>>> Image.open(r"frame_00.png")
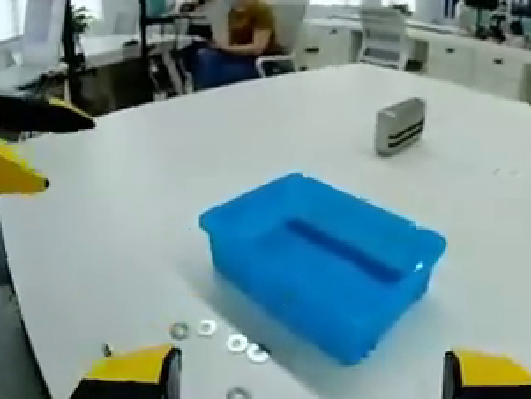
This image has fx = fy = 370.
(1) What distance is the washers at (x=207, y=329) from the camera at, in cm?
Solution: 26.6
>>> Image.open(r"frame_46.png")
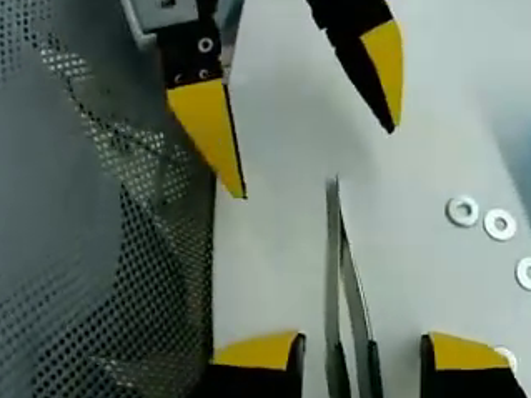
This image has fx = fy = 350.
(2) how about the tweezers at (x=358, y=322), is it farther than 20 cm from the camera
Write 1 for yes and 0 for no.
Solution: 0
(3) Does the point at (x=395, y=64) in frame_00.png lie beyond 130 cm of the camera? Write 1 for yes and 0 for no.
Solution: 1
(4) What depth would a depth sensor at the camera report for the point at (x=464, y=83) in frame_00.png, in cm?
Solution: 231.8
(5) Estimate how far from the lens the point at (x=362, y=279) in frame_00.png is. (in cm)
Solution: 30.3
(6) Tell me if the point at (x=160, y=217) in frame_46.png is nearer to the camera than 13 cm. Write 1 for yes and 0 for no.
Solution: 0
